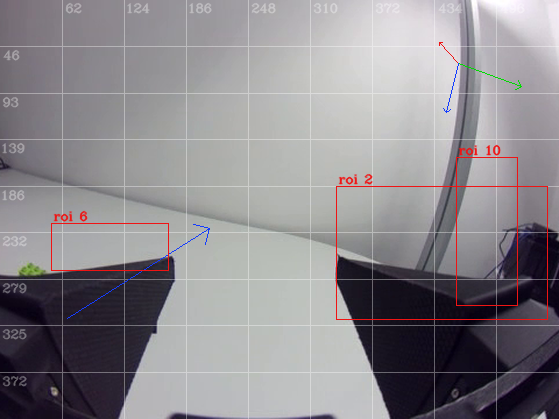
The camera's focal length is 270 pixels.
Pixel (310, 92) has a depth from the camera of 72.1 centimeters.
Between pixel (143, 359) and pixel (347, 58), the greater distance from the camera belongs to pixel (347, 58).
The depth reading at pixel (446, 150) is 82.1 centimeters.
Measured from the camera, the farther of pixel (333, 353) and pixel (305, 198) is pixel (305, 198).
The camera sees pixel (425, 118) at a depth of 78.1 centimeters.
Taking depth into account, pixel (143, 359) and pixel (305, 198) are 65.4 centimeters apart.
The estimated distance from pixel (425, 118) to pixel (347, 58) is 34.1 centimeters.
